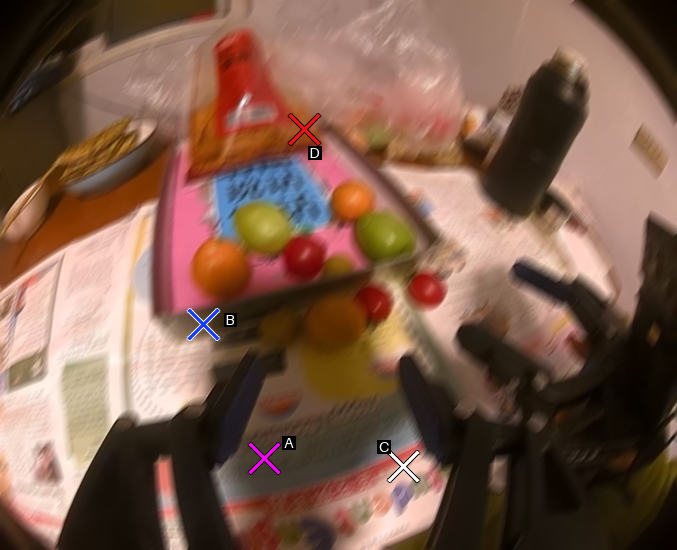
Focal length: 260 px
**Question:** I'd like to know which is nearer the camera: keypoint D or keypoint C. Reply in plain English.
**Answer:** Keypoint C, I think.

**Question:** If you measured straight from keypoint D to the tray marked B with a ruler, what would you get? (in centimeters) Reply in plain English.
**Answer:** About 26.4 cm, straight-line.

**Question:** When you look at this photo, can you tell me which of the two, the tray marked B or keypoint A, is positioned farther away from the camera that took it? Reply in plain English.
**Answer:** Probably the tray marked B.

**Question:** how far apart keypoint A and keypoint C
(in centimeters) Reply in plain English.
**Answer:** Roughly 8.8 cm in a straight line.

